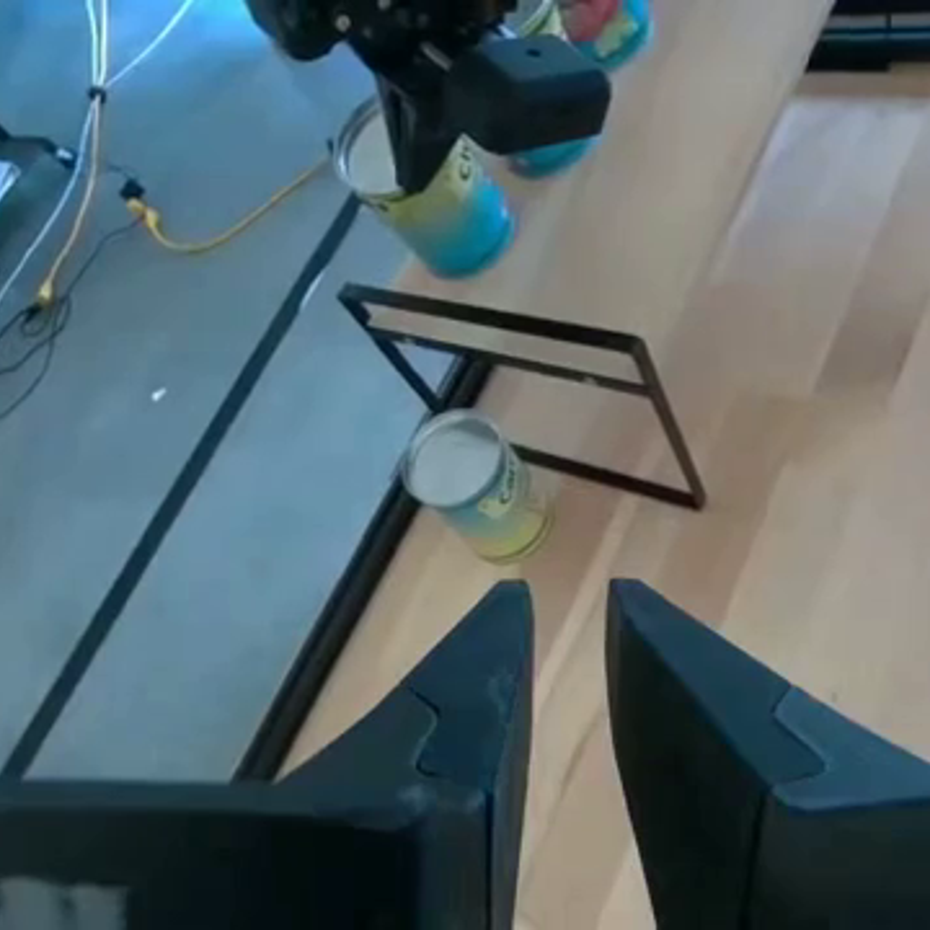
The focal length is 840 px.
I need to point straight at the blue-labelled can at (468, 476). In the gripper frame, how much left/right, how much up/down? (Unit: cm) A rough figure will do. left 2 and down 12
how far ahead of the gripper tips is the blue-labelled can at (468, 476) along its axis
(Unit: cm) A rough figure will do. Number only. 39
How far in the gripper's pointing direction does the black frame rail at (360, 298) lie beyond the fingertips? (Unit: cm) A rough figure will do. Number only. 42
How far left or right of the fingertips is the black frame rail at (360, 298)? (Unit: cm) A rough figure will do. left 9
